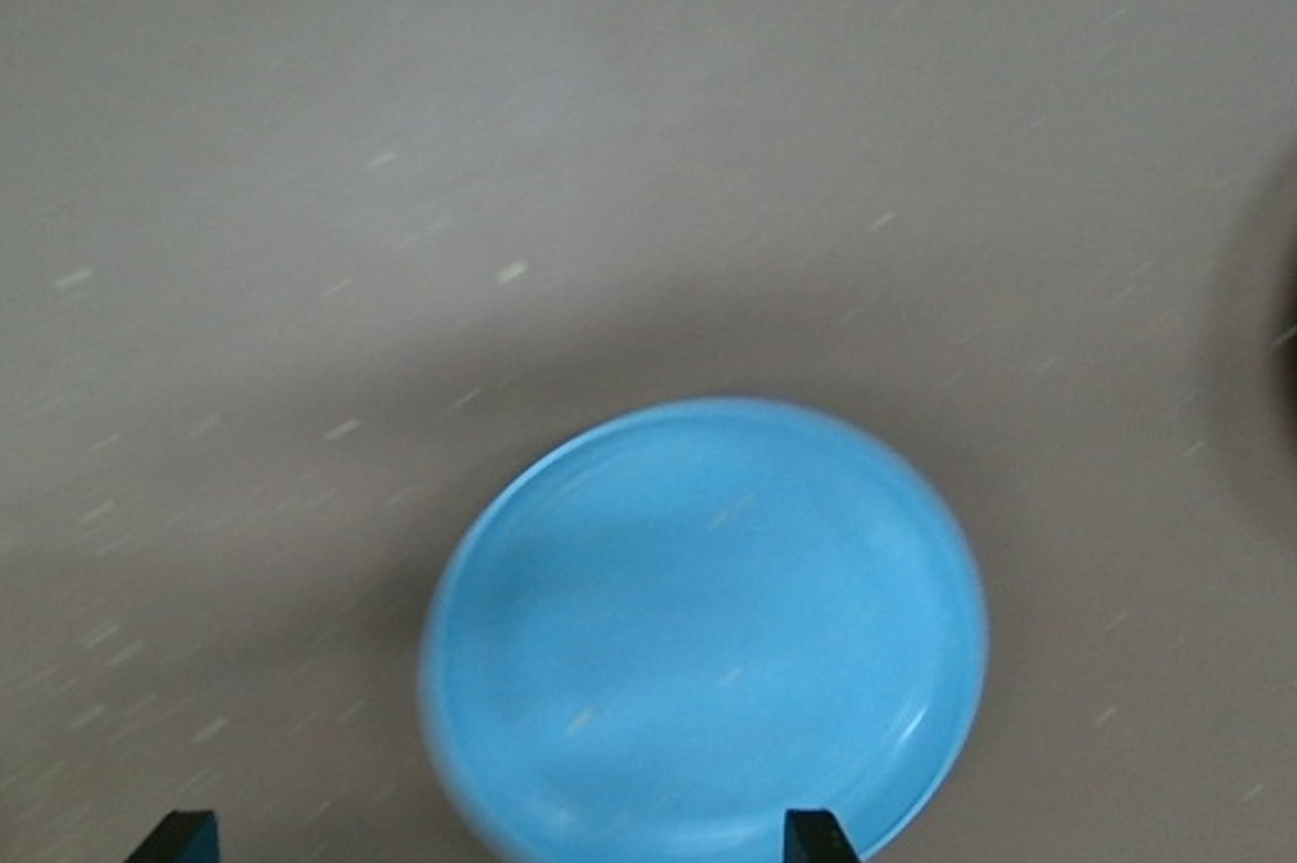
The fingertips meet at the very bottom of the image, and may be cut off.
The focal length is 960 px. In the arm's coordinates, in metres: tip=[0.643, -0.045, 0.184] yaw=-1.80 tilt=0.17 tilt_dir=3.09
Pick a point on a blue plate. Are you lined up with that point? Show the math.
Blue plate: at (708, 625)
Where the gripper would land: (520, 520)
Offset right in the picture ≈ 0.069 m
Offset up in the picture ≈ -0.046 m
Picture right, in the arm's axes = (cos(yaw), sin(yaw)) = (cos(-1.80), sin(-1.80)) = (-0.227, -0.974)
Picture up, in the arm's axes = (-sin(yaw), cos(yaw)) = (0.974, -0.227)
Move = offset right × picture right + offset up × picture up = 0.069 × (-0.227, -0.974) + (-0.046) × (0.974, -0.227) = (-0.060, -0.057) m
New position = tip + move = (0.643, -0.045) + (-0.060, -0.057) = (0.583, -0.102) m
Distance to move = √((-0.060)² + (-0.057)²) = 0.083 m
Lined up (within 0.02 m)? 0.083 ≥ 0.02, so no
